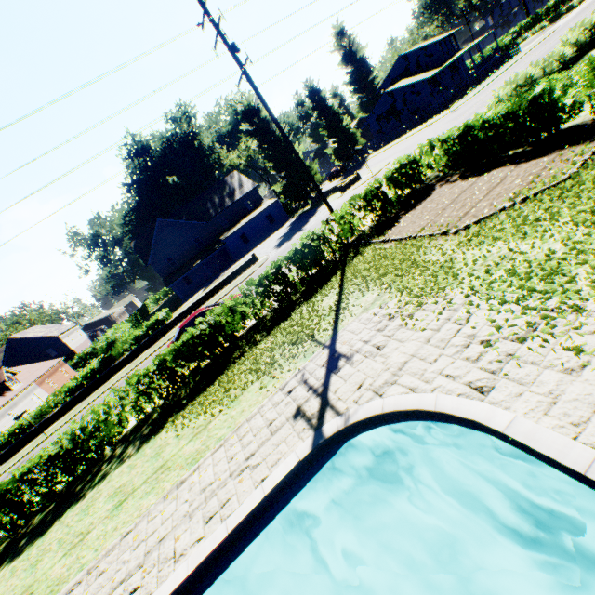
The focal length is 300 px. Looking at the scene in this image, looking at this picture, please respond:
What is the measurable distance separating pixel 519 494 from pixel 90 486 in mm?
12434

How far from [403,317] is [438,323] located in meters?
0.99

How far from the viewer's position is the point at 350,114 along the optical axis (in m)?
79.8

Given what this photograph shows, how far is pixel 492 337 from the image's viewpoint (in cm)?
516

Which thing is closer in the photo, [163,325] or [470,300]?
[470,300]

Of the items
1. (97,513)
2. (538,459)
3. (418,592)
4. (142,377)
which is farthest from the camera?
(142,377)

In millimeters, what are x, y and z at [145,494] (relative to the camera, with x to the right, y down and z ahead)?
(-3974, 5140, 7777)

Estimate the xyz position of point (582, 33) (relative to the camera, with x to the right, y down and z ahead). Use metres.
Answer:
(17.06, -15.84, 17.81)

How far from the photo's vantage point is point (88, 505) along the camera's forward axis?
9.19 metres

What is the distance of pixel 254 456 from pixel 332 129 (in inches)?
2198

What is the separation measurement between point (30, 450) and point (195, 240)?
31854 millimetres

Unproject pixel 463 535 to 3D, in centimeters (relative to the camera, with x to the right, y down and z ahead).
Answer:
(317, 455, 568)

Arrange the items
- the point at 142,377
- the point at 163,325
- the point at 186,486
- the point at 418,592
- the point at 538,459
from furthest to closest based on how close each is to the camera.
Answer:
1. the point at 163,325
2. the point at 142,377
3. the point at 186,486
4. the point at 418,592
5. the point at 538,459

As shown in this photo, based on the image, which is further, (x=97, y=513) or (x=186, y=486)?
(x=97, y=513)

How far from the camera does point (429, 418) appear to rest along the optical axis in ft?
16.3

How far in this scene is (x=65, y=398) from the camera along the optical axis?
25188mm

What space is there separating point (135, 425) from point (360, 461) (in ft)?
33.7

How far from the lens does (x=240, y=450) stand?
6852mm

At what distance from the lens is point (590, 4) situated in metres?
36.0

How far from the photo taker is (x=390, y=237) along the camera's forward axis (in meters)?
12.3

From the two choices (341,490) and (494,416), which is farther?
(341,490)

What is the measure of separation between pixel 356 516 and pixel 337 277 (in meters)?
7.90

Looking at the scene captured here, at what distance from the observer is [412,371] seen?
5.64 m
